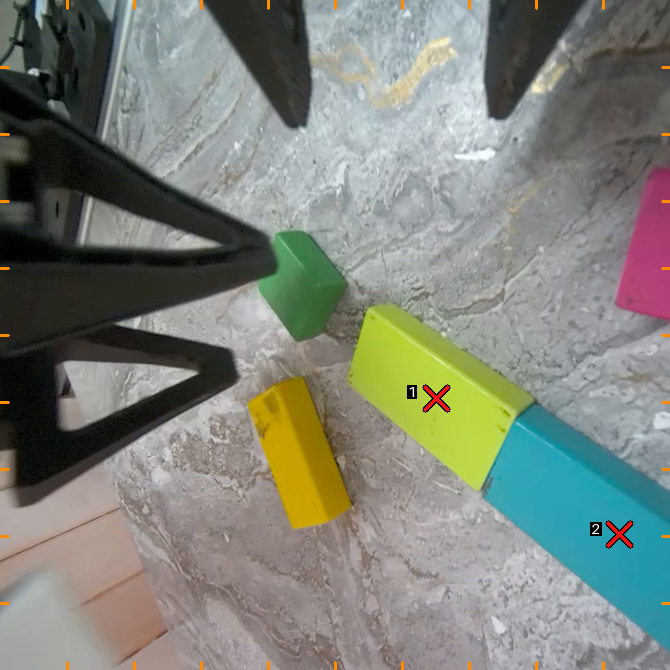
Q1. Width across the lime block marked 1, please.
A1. About 3.1 cm.

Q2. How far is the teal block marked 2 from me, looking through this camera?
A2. About 10.9 cm.

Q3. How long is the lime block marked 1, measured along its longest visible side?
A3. About 5.8 cm.

